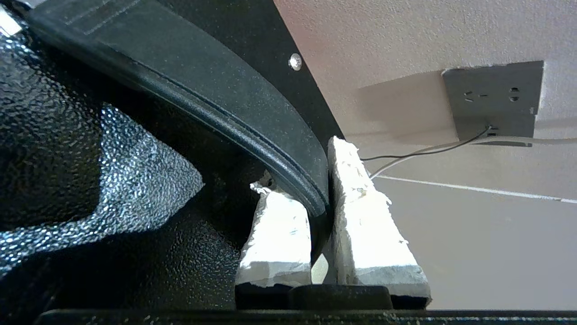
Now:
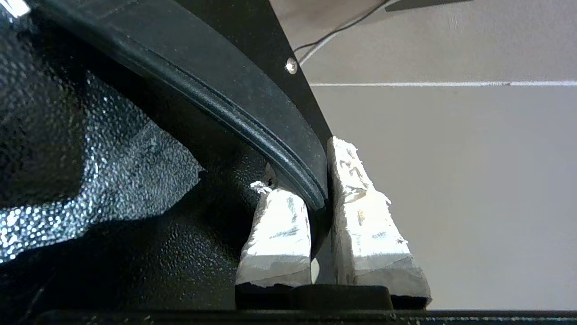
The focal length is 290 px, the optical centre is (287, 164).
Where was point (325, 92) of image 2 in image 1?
[390, 185]
